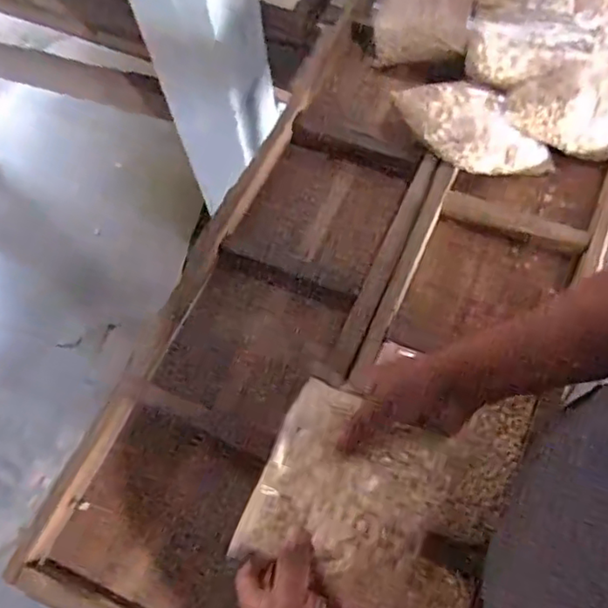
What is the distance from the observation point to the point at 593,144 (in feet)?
2.398

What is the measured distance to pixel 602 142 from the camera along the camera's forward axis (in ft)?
2.397

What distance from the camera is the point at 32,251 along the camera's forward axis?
180.2 cm

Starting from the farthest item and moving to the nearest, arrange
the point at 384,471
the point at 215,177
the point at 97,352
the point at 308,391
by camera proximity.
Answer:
the point at 97,352
the point at 215,177
the point at 308,391
the point at 384,471

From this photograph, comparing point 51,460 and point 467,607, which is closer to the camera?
point 467,607

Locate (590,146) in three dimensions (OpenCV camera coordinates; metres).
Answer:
(0.359, -0.198, 0.733)

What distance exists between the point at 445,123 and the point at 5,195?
1.580m

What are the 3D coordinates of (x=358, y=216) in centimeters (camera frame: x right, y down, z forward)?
(7.0, -11.2, 76.2)

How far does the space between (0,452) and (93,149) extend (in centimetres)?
89.7

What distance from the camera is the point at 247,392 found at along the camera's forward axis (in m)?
0.687

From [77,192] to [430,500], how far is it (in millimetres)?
1627

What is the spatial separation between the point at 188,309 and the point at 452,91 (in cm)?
41.5

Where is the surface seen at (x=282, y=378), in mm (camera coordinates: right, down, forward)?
(-25, 87, 698)

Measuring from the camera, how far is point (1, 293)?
1.753 m

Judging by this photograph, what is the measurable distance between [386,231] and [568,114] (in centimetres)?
26.1

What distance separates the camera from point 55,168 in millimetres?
1832

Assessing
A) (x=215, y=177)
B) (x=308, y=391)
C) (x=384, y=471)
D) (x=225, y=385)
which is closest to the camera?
(x=384, y=471)

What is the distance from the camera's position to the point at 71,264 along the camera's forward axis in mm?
1807

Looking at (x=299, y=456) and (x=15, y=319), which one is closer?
(x=299, y=456)

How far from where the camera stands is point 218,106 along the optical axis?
104.8cm

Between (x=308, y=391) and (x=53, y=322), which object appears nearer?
(x=308, y=391)

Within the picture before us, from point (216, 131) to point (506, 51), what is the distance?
1.813 feet

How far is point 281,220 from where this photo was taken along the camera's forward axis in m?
0.767
